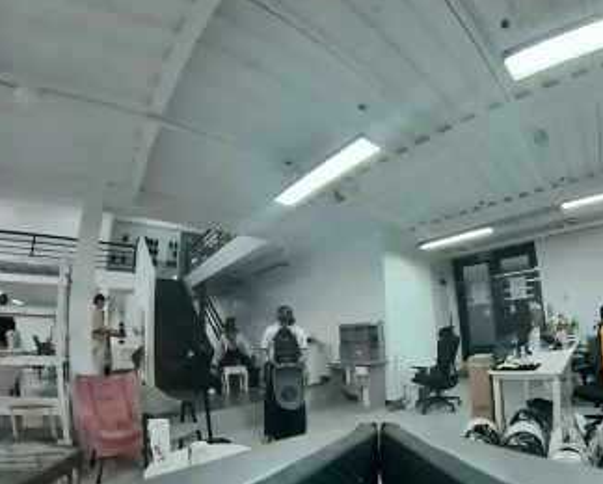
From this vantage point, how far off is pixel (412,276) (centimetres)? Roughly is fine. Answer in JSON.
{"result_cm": 442}
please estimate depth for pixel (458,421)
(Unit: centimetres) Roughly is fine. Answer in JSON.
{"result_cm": 250}
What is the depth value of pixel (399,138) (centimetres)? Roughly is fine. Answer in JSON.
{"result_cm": 246}
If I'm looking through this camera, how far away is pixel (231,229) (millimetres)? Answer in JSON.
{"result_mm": 4069}
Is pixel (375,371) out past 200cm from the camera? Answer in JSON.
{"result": true}
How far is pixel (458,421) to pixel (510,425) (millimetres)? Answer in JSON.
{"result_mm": 1238}
